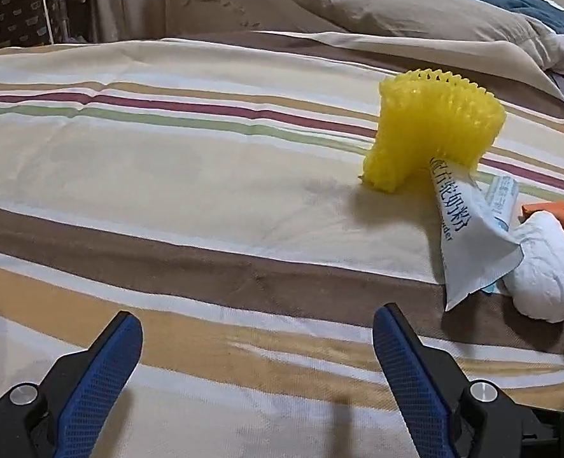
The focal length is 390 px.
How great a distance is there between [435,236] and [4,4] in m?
1.013

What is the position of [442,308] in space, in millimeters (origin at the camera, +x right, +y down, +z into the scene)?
(73, 36, 163)

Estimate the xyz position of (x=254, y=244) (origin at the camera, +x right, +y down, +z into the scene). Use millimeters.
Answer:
(-13, 7, 178)

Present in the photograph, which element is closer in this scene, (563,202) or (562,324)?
(562,324)

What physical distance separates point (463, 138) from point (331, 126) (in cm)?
9.5

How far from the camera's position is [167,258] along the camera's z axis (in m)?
0.167

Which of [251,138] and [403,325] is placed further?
[251,138]

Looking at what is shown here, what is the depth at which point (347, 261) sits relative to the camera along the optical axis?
17.7cm

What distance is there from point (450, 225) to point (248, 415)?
0.121 m

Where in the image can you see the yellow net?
(435, 124)

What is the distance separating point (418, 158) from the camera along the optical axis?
0.644 ft

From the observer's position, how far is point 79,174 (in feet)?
0.648

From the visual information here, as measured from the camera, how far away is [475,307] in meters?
0.165

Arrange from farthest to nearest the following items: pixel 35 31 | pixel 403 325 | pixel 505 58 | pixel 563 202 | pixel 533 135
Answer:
pixel 35 31
pixel 505 58
pixel 533 135
pixel 563 202
pixel 403 325

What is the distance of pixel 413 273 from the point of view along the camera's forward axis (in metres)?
0.175

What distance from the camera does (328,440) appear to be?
0.121 m

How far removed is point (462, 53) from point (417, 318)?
11.83 inches

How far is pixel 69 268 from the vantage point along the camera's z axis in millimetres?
155
